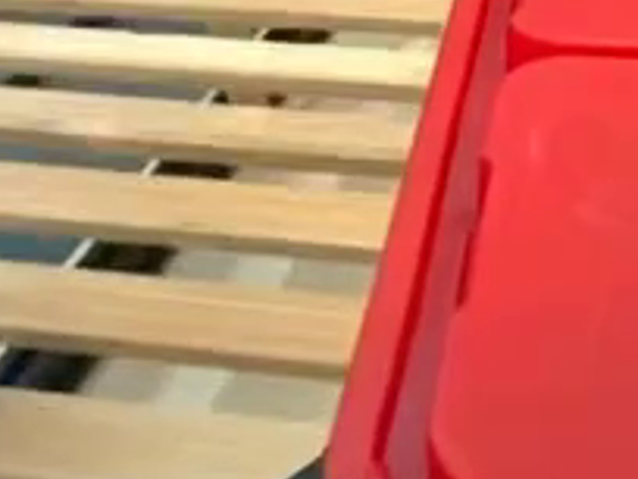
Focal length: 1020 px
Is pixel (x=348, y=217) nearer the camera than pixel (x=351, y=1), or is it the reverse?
That would be pixel (x=348, y=217).
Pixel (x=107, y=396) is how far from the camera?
Close to 16.7 cm.
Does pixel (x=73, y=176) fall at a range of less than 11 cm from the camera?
no
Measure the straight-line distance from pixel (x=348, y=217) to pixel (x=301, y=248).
1.0 cm
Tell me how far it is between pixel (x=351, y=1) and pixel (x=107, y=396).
Looks like 12.3 cm.
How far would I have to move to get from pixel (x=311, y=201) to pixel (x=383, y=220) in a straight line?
About 1.5 cm.
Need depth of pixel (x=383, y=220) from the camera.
Roughly 18.3 cm.
